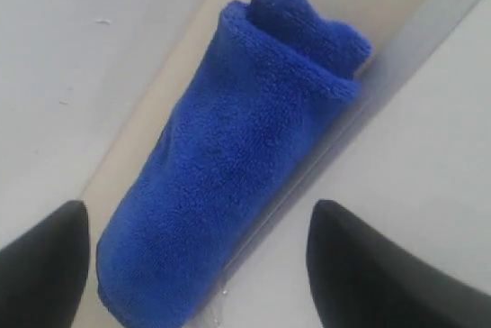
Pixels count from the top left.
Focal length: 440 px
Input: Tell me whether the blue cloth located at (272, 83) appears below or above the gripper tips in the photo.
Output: Above
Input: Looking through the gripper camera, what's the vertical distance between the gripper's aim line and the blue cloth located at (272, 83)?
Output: 3.5cm up
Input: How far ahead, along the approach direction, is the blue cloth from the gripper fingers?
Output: About 4.8cm
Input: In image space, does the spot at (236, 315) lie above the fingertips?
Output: No
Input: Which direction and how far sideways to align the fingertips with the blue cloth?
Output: 2.3cm right
